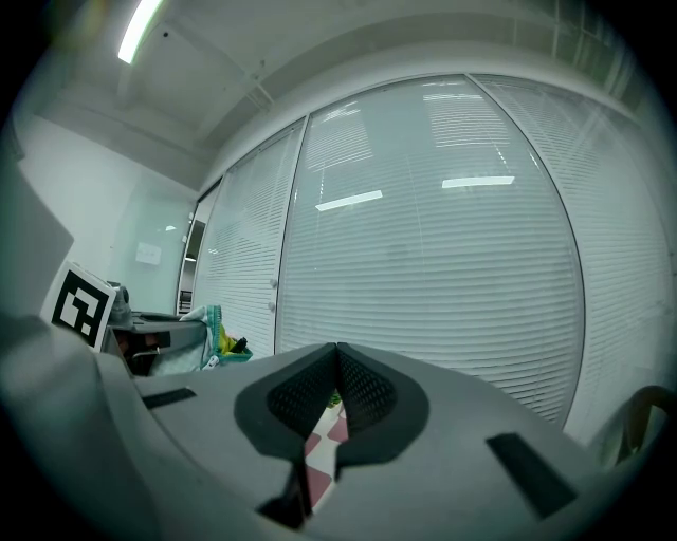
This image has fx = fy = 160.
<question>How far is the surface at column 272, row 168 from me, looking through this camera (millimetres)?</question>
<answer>Roughly 900 mm from the viewpoint.</answer>
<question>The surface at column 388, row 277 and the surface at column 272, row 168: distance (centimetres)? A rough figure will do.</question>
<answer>~100 cm</answer>
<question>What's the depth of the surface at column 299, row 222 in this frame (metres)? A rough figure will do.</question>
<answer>Estimated at 0.66 m.</answer>
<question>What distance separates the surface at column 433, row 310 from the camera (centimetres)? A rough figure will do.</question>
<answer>38 cm from the camera.</answer>
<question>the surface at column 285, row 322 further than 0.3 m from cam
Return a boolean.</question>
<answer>True</answer>
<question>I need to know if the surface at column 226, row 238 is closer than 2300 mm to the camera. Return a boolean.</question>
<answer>True</answer>
